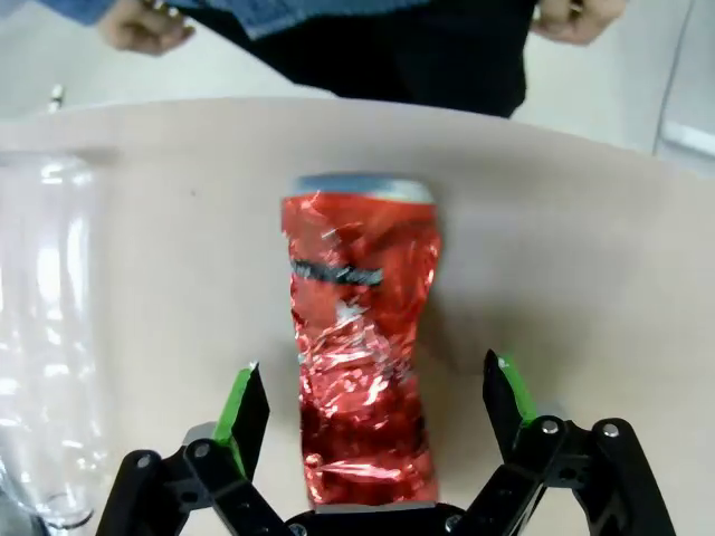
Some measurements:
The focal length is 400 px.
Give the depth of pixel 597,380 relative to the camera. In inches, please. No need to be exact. 6
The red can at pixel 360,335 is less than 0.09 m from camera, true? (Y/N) N
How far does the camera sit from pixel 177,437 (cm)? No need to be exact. 20
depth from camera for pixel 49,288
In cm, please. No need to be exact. 22
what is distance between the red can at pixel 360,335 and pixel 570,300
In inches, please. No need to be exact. 3
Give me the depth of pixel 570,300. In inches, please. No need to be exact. 6
